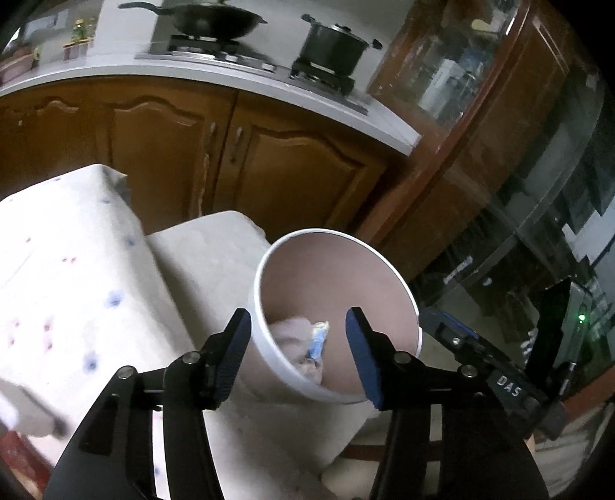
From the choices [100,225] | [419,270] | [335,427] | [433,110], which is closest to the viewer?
[100,225]

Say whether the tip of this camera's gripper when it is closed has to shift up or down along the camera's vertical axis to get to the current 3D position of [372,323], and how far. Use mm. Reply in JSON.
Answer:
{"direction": "down", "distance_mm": 68}

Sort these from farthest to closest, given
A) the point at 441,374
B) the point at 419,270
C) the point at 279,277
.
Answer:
1. the point at 419,270
2. the point at 279,277
3. the point at 441,374

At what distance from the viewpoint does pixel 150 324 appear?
0.550 feet

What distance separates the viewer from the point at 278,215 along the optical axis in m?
0.758

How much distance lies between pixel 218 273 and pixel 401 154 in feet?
1.865

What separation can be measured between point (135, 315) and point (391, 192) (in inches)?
27.92

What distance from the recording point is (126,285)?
0.571ft

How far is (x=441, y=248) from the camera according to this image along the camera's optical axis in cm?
68.0

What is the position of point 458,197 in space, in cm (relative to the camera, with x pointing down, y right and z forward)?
(-15.2, 44.8, 52.9)

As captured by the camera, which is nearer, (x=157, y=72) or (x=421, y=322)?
(x=421, y=322)

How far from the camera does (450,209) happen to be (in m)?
0.559

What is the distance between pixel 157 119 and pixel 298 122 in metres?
0.379

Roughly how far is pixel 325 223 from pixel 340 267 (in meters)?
0.468

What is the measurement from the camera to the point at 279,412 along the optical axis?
336mm

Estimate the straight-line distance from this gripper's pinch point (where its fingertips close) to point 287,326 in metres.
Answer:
0.251

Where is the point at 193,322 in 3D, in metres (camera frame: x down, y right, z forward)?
(0.125, -0.185, 0.386)

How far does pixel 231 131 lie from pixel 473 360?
64.0cm

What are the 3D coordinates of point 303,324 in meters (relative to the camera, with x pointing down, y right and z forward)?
(0.118, 0.013, 0.381)

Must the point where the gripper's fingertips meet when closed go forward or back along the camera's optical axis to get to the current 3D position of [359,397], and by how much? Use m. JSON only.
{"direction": "forward", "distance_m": 0.042}

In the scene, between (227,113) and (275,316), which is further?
(227,113)

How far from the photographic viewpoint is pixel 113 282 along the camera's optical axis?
0.554 ft

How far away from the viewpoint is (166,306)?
20.1cm

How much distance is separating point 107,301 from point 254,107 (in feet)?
1.721

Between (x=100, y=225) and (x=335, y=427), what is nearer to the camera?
(x=100, y=225)

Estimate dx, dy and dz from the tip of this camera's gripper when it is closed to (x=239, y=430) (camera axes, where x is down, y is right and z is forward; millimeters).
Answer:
(108, -45, 17)

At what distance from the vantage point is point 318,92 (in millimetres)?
534
